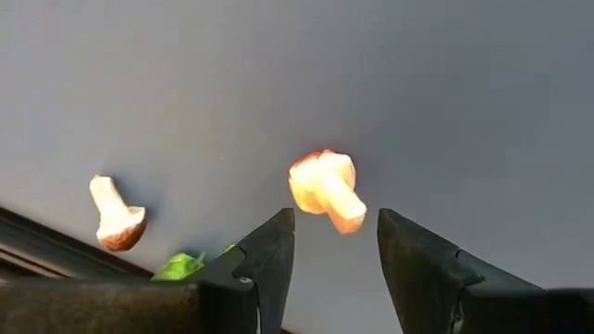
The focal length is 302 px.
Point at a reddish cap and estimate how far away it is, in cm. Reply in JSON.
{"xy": [324, 188], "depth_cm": 11.5}
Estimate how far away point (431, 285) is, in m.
0.067
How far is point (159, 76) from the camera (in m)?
0.119
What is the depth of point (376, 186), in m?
0.133
